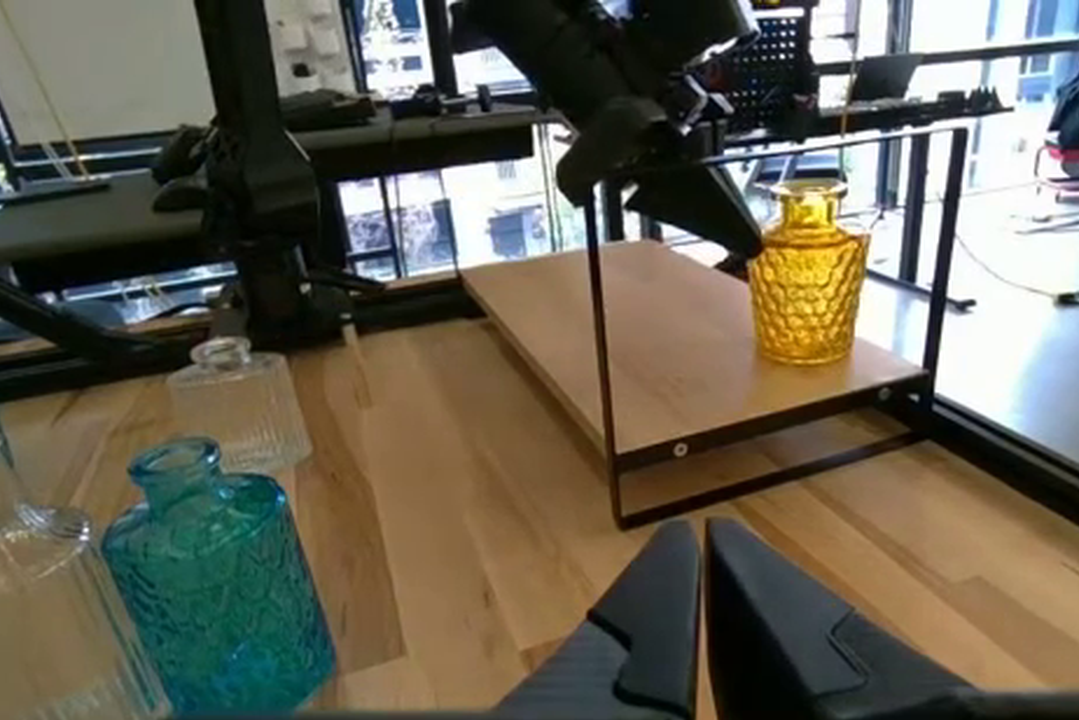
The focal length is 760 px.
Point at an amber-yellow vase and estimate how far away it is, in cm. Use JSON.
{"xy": [806, 270], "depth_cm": 43.1}
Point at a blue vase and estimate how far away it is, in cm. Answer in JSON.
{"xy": [204, 557], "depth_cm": 26.3}
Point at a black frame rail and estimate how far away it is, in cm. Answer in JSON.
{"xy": [905, 396], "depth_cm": 46.5}
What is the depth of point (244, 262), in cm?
65.6
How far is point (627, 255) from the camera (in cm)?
71.8
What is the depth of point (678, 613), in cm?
7.4
